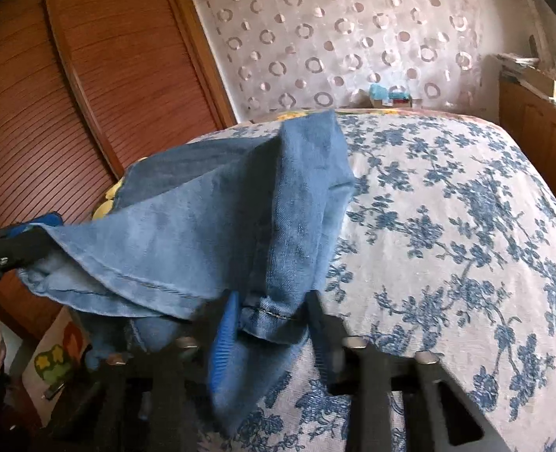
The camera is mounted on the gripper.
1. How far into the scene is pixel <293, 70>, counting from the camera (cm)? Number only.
173.0
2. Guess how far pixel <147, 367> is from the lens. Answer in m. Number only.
0.063
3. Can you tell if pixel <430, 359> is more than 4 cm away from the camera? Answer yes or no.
Yes
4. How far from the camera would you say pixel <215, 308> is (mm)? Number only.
100
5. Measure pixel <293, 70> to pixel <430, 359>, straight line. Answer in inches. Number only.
84.2
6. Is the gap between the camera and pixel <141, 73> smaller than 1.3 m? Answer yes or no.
Yes
